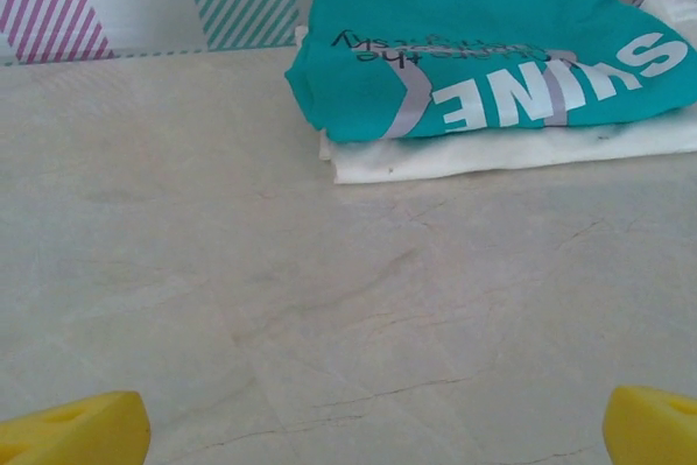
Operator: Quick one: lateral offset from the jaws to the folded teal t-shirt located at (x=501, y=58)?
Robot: right 7.1 cm
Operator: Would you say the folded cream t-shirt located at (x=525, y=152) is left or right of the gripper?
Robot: right
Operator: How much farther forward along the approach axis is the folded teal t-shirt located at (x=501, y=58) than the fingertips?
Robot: approximately 20.0 cm
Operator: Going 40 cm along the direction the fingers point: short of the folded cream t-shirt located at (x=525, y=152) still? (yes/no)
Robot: no
